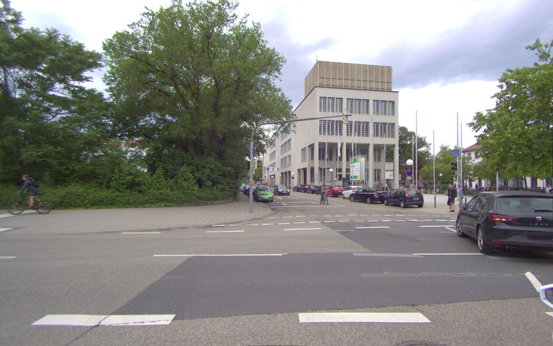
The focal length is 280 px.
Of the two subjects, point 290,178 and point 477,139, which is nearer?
point 477,139

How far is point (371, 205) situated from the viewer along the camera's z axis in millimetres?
21862

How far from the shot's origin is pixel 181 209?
630 inches

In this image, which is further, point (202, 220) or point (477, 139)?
point (477, 139)

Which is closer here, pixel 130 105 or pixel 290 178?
pixel 130 105

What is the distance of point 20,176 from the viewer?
1666cm

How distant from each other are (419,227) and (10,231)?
1396 cm

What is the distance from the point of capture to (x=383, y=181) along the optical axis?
49675 mm

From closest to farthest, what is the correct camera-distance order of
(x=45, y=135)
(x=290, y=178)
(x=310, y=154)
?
(x=45, y=135) < (x=310, y=154) < (x=290, y=178)

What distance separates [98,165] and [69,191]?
2.27m

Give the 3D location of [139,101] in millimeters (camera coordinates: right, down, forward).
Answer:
(-10807, -5499, 22051)

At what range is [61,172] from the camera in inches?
685

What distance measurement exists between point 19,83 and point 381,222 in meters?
29.1

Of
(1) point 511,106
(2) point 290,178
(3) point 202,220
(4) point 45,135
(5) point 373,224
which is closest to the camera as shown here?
(5) point 373,224

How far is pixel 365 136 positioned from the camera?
54.8m

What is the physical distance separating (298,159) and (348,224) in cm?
5513

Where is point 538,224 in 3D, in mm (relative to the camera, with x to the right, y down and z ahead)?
(5120, 933, 5580)

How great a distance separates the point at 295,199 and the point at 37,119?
19482 millimetres

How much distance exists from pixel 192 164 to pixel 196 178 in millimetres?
1990

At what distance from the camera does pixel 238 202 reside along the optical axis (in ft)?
75.4

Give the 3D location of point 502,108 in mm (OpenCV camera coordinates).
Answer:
(16921, -4793, 21419)

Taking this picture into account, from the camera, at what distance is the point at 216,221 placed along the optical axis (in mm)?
12366

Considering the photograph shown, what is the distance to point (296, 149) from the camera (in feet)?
222
